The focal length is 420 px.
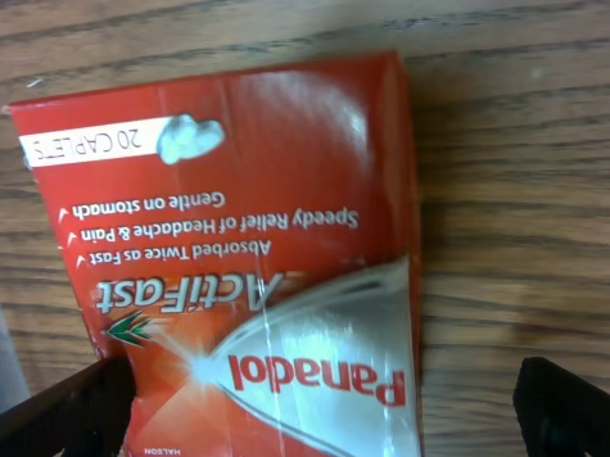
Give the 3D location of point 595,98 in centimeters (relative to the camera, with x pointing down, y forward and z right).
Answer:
(-2.8, 8.5, 6.1)

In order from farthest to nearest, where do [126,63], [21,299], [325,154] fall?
[21,299]
[126,63]
[325,154]

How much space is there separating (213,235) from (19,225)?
73 mm

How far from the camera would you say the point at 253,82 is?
0.070 meters

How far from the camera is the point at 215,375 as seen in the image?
0.291 ft

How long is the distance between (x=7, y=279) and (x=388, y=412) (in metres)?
0.114

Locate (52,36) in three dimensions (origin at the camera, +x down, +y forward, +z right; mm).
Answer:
(-45, 99, -59)

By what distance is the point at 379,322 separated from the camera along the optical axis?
0.259 feet

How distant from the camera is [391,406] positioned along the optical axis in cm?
8.4

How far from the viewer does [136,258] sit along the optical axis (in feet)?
0.273

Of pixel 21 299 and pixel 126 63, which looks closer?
pixel 126 63

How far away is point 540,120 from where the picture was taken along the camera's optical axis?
0.088 meters

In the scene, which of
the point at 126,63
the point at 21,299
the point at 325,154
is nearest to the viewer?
the point at 325,154

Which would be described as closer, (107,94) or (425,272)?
(107,94)

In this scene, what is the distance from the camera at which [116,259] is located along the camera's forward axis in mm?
84

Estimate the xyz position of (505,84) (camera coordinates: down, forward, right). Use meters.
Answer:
(-0.031, 0.087, 0.043)

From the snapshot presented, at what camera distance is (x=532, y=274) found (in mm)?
100

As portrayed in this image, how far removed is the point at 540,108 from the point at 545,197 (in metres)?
0.020

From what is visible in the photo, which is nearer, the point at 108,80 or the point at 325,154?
the point at 325,154

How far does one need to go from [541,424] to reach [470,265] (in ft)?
0.121

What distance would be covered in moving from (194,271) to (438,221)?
0.188 ft

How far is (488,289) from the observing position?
4.05 inches
